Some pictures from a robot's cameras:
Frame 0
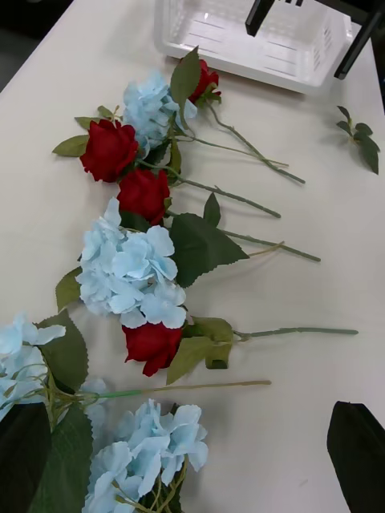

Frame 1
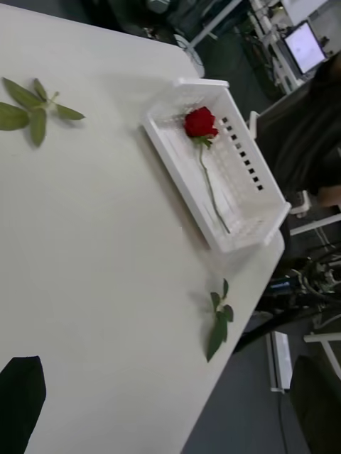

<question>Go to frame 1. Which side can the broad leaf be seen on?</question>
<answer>left</answer>
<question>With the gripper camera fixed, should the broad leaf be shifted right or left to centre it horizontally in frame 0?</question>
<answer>right</answer>
